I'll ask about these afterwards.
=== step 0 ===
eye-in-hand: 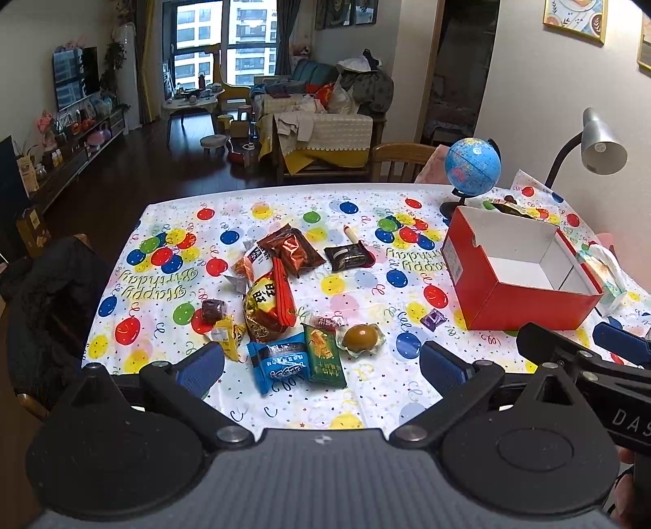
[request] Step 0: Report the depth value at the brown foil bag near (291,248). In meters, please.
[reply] 0.49
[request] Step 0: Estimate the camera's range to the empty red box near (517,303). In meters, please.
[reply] 0.40
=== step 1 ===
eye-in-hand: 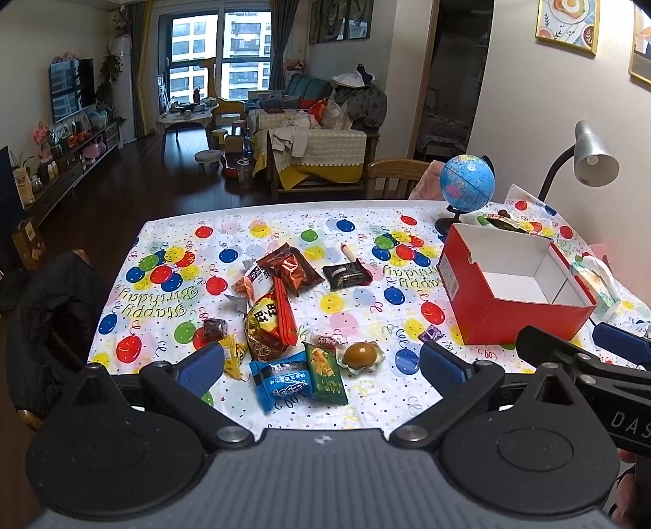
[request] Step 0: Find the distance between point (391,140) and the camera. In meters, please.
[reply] 2.26
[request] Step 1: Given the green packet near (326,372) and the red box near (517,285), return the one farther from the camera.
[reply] red box
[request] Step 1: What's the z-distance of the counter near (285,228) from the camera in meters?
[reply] 0.68
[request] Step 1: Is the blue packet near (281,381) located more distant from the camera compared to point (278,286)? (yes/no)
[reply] No.
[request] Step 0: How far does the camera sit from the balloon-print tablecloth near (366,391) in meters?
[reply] 0.36
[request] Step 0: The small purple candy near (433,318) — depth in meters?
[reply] 0.46
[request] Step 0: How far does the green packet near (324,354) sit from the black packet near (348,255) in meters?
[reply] 0.21
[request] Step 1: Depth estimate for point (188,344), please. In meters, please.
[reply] 0.41
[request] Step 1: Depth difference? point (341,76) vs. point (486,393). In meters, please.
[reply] 1.96
